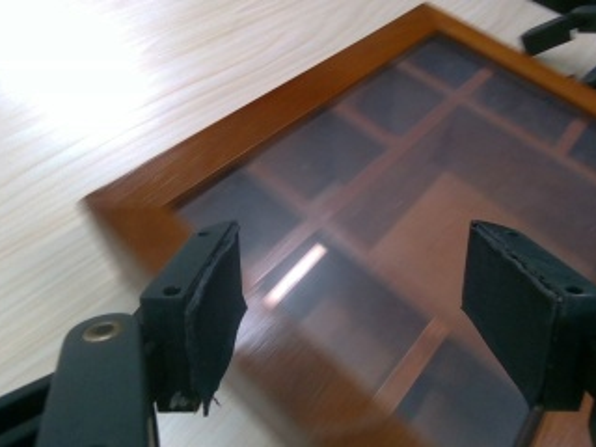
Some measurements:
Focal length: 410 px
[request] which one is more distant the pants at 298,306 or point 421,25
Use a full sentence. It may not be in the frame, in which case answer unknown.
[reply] unknown
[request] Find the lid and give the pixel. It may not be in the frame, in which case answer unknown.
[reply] 293,105
